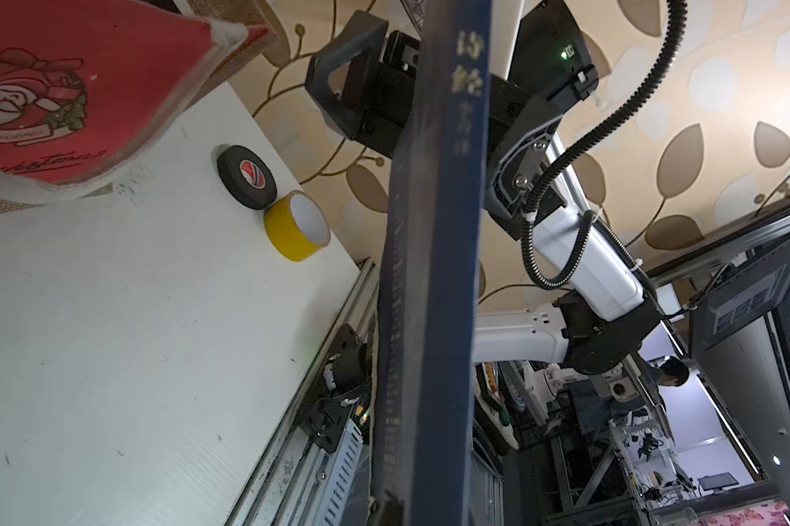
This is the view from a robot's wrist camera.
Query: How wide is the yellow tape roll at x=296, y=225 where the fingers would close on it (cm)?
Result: About 8.8 cm across.
